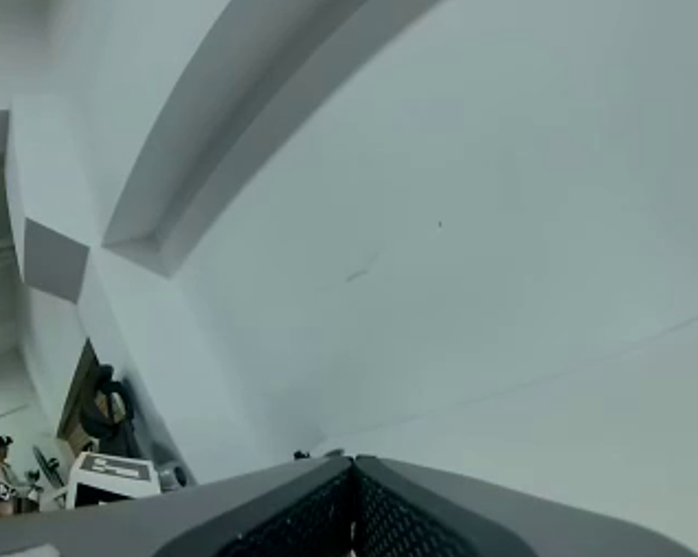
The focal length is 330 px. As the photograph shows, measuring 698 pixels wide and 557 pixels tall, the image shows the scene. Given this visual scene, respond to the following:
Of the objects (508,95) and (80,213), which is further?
(80,213)

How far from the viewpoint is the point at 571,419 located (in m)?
0.412

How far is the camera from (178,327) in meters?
0.877

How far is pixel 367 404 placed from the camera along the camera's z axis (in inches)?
24.47

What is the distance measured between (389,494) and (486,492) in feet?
0.083

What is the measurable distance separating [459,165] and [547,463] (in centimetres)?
49.1

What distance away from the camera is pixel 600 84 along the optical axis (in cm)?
32.7

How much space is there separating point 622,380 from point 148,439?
1.123 meters

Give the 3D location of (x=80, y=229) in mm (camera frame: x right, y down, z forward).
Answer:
(-757, -147, 792)

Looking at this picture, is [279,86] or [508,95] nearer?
[508,95]

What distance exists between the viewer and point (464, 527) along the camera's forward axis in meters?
0.057

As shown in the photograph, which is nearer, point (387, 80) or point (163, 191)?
point (387, 80)

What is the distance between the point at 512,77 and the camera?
0.385 meters

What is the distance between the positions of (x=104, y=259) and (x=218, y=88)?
1.922 feet

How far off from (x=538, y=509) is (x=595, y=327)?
1.436 ft

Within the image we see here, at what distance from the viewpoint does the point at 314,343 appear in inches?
26.10

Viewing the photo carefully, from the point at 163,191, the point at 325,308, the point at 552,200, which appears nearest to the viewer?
the point at 552,200

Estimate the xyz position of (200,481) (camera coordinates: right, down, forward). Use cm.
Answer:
(-37.9, 50.7, 71.3)

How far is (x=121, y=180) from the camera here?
664 mm

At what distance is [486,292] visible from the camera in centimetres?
46.3

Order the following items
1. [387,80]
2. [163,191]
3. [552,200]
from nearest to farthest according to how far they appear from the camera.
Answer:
[552,200], [387,80], [163,191]

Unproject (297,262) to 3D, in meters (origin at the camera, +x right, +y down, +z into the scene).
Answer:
(-0.101, -0.033, 0.645)

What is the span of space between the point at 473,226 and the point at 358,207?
0.629ft
